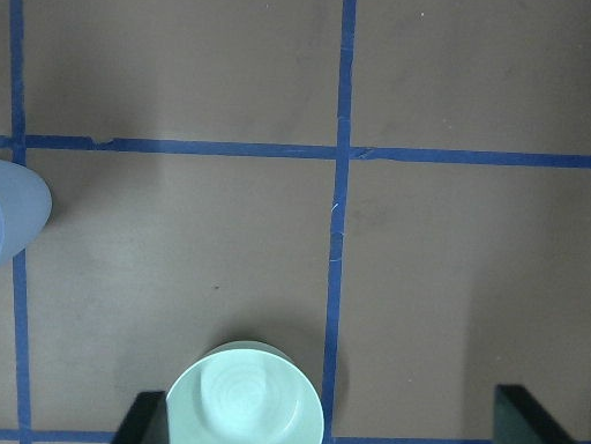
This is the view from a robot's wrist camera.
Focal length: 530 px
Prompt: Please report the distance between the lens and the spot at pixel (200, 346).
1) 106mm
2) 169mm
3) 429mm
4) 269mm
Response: 3)

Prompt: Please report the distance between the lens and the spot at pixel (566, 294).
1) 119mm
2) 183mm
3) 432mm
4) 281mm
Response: 3)

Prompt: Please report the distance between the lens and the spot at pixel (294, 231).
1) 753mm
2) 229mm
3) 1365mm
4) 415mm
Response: 4)

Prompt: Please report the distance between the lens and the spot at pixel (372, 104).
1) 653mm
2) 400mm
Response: 2)

